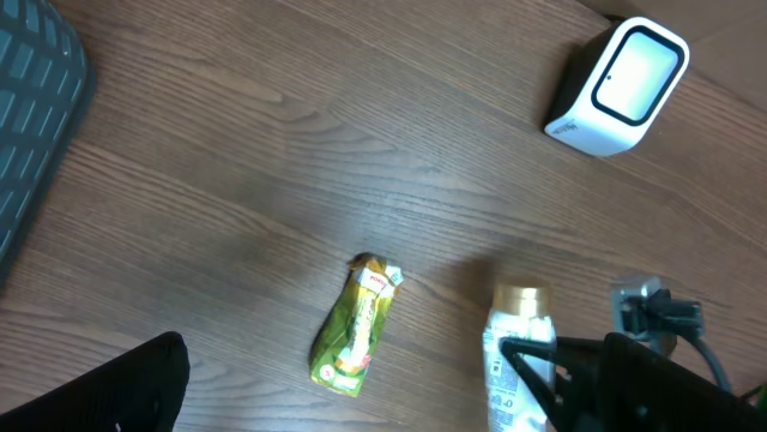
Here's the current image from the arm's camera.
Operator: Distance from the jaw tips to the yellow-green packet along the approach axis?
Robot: 21.7 cm
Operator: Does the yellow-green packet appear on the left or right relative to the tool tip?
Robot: Left
